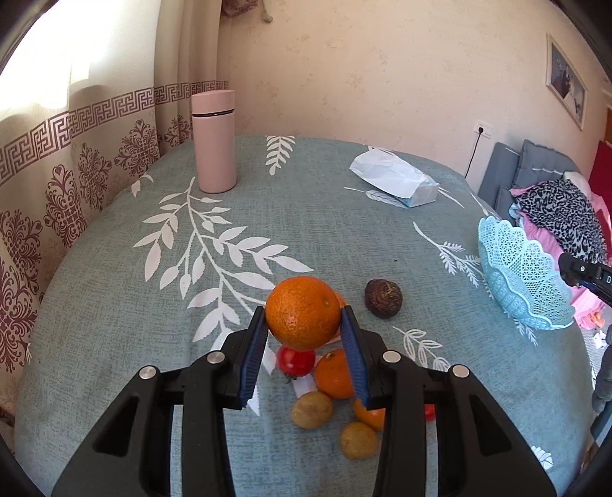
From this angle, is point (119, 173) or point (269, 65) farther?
point (269, 65)

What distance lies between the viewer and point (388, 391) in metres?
0.06

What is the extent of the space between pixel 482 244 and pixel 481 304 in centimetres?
7.4

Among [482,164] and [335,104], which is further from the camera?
[482,164]

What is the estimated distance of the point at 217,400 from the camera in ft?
0.20

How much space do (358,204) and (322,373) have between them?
0.883ft

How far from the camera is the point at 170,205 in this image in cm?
29.3

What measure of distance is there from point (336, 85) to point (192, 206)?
3.370 ft

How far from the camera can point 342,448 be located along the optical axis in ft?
0.36

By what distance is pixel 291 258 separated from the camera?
0.835 feet

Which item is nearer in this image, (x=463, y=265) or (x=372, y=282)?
(x=372, y=282)

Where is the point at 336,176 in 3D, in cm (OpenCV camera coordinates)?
(6.1, -14.1, 42.2)

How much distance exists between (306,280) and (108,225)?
30.2 centimetres

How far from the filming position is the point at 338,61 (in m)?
0.85

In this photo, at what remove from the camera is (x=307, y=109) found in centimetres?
101.0

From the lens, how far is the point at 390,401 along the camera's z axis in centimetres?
6.1

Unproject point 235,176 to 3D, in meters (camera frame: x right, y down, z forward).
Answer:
(-0.113, -0.125, 0.363)

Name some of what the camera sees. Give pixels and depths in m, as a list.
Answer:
- tissue pack (398, 184): 0.350 m
- dark brown wrinkled fruit (383, 298): 0.205 m
- red tomato (295, 361): 0.152 m
- pink flask (213, 142): 0.294 m
